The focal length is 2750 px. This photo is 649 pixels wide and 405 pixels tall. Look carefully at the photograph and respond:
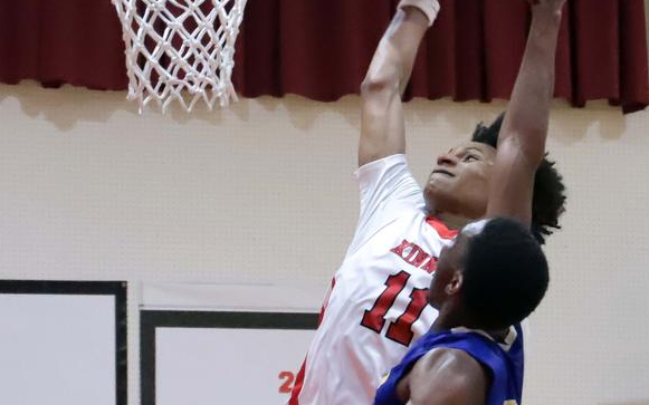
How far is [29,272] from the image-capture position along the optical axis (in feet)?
38.5

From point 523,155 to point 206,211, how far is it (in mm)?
5798

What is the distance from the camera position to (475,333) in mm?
5471

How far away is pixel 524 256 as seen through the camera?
5391 mm

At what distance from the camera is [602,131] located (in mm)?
12887

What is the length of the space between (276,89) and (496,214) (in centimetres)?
579

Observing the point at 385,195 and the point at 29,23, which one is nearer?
the point at 385,195

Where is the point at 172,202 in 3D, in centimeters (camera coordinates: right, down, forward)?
(-67, 0, 1205)

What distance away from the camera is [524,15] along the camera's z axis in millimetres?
12643

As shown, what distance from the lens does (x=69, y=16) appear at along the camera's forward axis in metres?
11.7

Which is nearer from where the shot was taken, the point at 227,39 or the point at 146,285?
the point at 227,39

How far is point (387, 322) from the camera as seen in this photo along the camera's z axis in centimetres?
700

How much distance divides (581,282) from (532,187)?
6.14 meters

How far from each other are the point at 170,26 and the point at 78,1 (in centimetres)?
354

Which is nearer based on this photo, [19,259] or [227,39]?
[227,39]

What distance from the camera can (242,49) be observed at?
473 inches

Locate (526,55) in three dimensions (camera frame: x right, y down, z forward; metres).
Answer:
(0.48, -0.35, 6.44)

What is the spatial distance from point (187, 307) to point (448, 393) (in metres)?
6.80

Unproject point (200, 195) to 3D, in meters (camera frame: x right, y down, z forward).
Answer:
(-0.55, -0.03, 12.10)

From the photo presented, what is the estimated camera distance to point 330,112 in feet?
40.8

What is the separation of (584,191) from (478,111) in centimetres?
63
